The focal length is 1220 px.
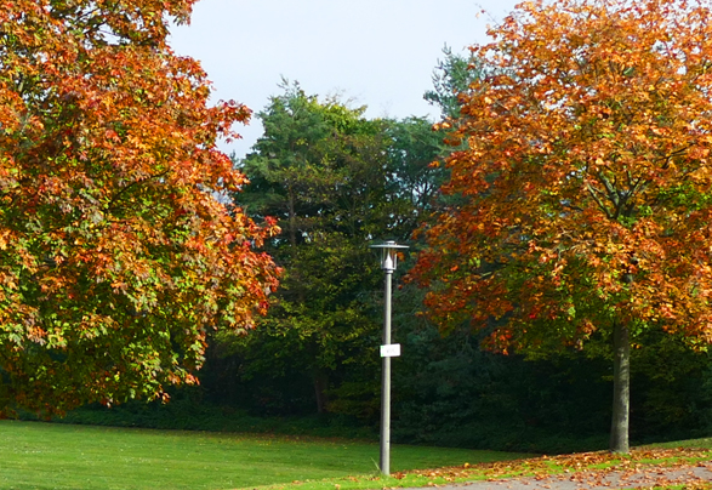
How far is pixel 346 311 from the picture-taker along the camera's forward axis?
1979 inches

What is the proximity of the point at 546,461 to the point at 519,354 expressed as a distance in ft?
70.7

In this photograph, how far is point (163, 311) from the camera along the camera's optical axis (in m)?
18.9

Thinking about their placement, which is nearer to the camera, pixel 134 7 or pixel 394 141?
pixel 134 7

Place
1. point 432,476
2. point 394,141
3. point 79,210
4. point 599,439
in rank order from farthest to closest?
point 394,141 > point 599,439 > point 432,476 > point 79,210

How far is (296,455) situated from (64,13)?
81.0 feet

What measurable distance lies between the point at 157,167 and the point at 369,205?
3463 centimetres

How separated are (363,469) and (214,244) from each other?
59.4 ft

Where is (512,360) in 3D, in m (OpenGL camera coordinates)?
(5.81, -4.32, -46.28)

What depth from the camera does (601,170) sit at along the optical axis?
2424cm

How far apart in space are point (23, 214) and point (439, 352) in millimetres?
30775

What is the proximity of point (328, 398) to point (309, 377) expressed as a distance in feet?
9.32

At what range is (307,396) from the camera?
58.6m

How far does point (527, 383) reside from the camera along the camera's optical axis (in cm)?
4657

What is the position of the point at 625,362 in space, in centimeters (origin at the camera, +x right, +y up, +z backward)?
(564, -245, -2621)

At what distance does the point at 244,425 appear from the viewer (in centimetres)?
5639

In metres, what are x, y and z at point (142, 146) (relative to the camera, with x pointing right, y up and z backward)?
(-3.16, 1.46, -17.84)

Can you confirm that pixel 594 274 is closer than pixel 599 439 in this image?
Yes

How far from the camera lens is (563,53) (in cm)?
2453

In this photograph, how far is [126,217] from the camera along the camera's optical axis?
18450 mm

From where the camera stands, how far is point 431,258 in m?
25.7

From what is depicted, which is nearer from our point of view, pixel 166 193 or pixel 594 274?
pixel 166 193

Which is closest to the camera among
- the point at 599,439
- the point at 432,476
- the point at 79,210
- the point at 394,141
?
the point at 79,210
